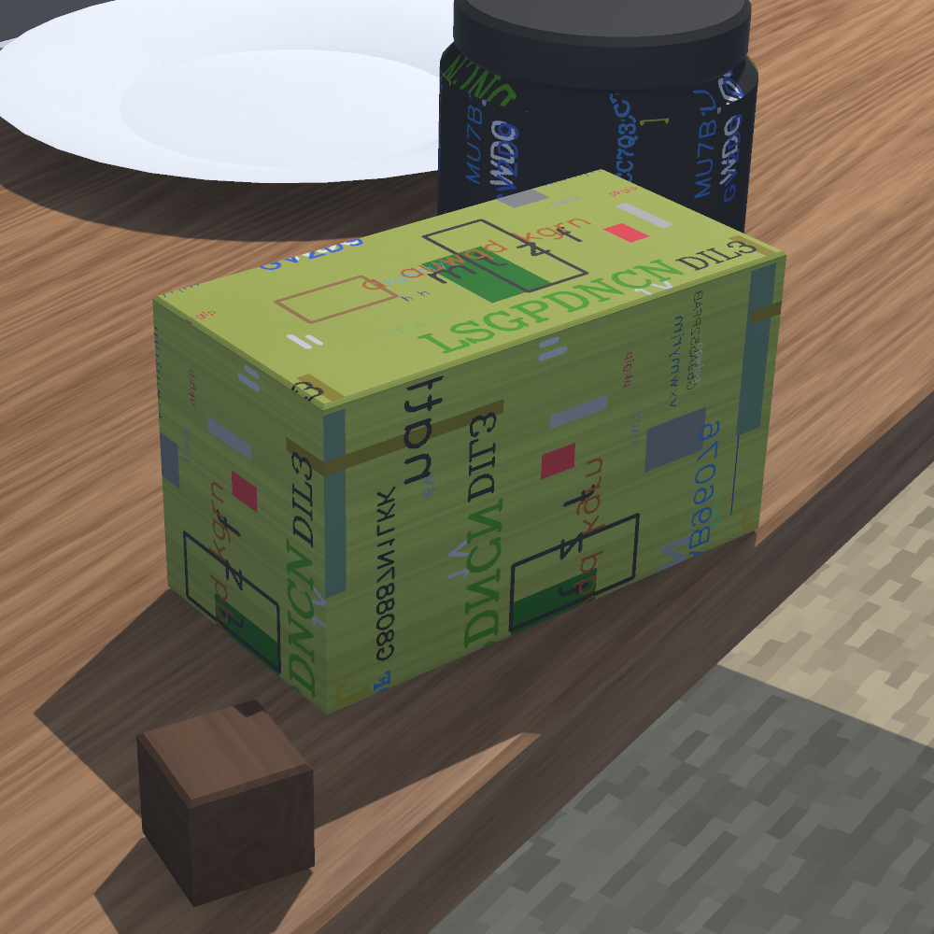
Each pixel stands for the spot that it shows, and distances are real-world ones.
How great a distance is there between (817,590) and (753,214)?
1.292 m

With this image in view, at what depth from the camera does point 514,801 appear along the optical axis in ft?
1.484

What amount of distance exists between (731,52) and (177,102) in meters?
0.275

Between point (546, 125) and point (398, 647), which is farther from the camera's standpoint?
point (546, 125)

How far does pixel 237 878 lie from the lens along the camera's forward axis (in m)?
0.402

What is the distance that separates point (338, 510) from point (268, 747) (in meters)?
0.053

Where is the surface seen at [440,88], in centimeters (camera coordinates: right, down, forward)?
(-0.7, -10.2, 57.8)

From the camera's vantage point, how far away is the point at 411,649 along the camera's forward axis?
0.462 meters

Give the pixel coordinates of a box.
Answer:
[461, 427]

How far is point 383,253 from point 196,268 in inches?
7.18

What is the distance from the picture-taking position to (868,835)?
1653 millimetres

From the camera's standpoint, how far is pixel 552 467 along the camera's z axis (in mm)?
467

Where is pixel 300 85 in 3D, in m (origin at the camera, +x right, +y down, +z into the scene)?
(-0.061, -0.139, 0.786)

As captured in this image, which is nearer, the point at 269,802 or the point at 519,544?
the point at 269,802

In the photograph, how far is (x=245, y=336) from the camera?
0.443 meters

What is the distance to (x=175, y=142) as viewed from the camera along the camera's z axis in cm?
73.3

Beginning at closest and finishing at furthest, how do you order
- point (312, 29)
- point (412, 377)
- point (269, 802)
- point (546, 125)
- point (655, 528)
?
point (269, 802) → point (412, 377) → point (655, 528) → point (546, 125) → point (312, 29)

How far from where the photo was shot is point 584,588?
0.491m
